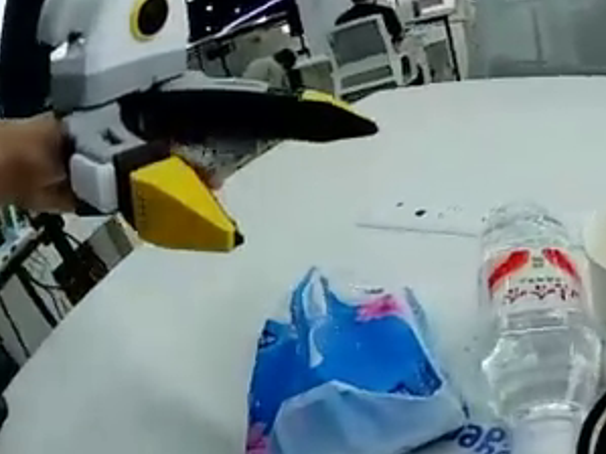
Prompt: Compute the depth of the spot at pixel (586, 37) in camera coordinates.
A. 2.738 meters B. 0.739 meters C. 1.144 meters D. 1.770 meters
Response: B

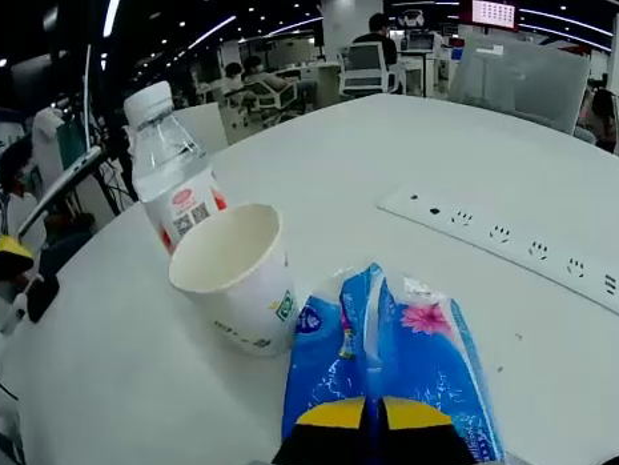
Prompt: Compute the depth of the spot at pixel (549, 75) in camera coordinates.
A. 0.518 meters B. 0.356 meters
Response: A

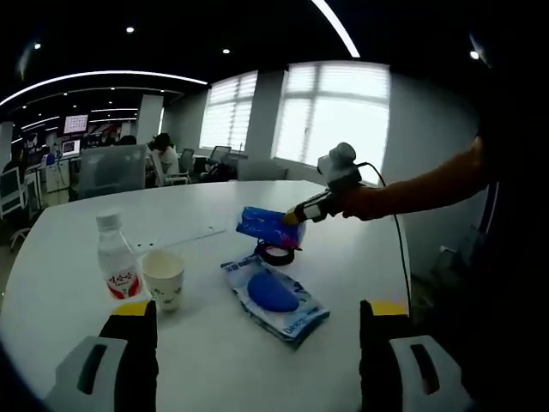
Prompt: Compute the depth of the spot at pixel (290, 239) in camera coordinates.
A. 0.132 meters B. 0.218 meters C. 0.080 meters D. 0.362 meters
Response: D

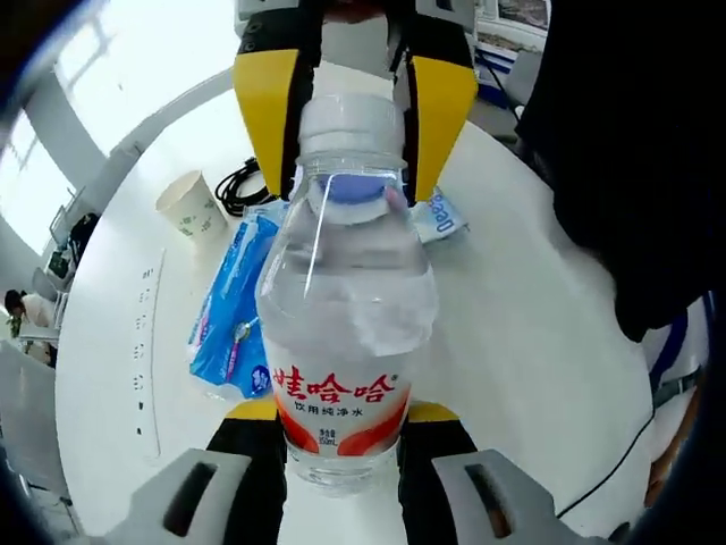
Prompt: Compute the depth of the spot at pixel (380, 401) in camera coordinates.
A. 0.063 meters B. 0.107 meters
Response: A

